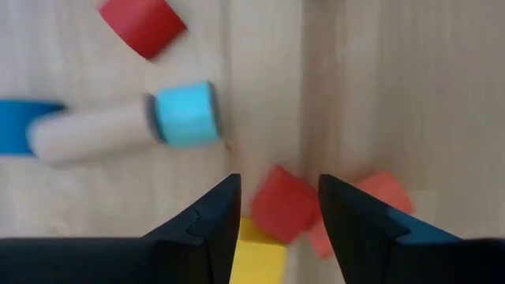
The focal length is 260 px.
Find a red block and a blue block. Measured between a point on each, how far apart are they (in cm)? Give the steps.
Red block: at (285, 207), depth ≈ 13.6 cm
Blue block: at (185, 114), depth ≈ 13.8 cm
Difference in the image plane ≈ 7.3 cm
Depth difference = 13.8 − 13.6 = 0.2 cm
Total distance = √(difference in the image plane² + depth difference²) = √(7.3² + 0.2²) = 7.3 cm
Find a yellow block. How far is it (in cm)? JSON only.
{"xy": [260, 251], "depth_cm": 13.8}
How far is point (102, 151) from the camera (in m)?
0.132
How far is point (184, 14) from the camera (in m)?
0.145
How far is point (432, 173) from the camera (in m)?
0.166
